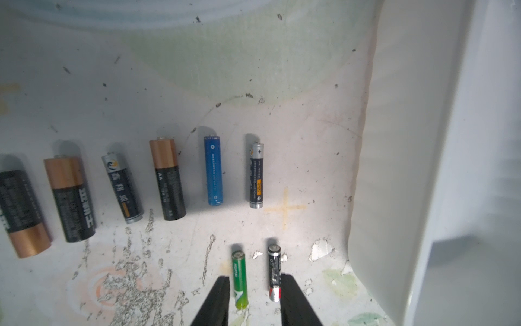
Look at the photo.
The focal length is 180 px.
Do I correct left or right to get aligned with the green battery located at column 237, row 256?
Left, that's it.

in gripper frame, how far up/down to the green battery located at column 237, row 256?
The gripper should go 2.7 cm down.

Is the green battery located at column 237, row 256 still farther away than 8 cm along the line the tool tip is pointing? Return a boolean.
false

